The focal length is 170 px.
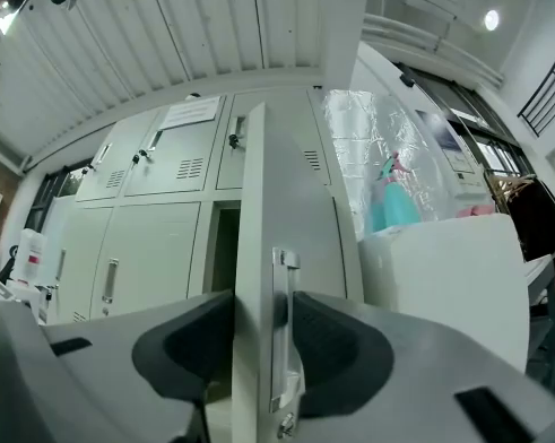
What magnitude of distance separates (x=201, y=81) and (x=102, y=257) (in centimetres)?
183.1

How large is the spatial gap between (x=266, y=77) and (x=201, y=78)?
0.700m

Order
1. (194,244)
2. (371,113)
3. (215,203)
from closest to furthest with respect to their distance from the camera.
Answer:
1. (194,244)
2. (215,203)
3. (371,113)

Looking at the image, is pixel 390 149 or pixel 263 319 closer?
pixel 263 319

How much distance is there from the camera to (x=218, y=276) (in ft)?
1.106

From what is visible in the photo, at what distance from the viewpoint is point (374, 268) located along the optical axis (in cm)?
30.4

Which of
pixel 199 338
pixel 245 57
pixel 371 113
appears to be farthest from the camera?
pixel 245 57

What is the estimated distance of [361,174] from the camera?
488mm

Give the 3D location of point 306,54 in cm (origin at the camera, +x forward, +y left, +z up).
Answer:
(121.2, -33.6, 158.4)

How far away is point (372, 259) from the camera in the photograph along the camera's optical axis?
0.313 m

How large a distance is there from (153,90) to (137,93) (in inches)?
8.59

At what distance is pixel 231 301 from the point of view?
0.101 metres

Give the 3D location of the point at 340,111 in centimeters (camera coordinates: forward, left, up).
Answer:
(60.1, -26.9, 43.9)

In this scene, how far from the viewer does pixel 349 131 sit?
555 millimetres

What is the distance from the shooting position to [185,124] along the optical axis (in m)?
0.481

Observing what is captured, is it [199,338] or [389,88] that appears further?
[389,88]

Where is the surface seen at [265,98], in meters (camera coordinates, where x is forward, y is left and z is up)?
(0.517, 0.035, 0.434)

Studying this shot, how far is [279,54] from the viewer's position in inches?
47.32

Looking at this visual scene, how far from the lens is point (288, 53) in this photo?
1.197m

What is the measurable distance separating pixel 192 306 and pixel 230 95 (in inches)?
28.03

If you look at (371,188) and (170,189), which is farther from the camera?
(371,188)

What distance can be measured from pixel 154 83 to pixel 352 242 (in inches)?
90.58

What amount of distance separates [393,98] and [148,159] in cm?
110.0
